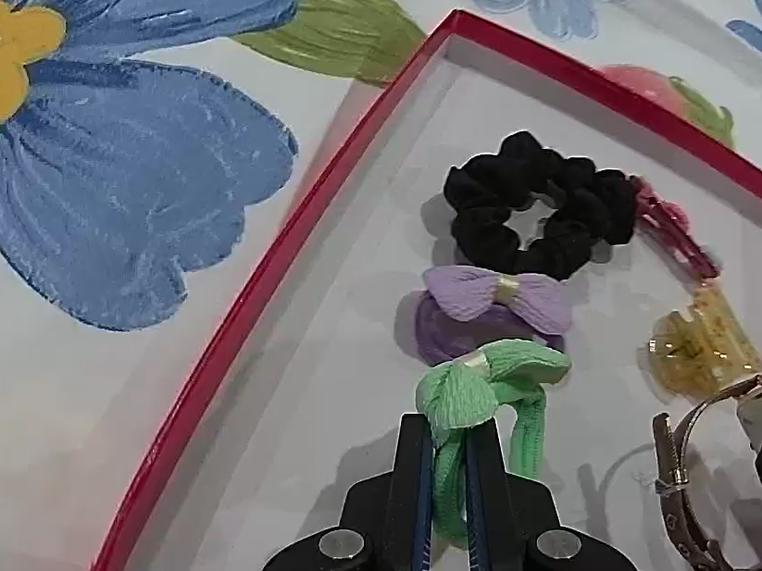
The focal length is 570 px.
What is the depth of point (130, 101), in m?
0.171
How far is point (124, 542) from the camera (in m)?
0.103
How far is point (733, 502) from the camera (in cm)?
17.5
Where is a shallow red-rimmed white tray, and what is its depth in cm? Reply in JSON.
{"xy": [298, 391], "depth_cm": 15.4}
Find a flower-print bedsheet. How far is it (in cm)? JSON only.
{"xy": [42, 82], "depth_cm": 16.0}
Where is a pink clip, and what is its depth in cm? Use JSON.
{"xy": [664, 220], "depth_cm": 23.5}
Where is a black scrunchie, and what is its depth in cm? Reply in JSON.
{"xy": [592, 199], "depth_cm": 20.5}
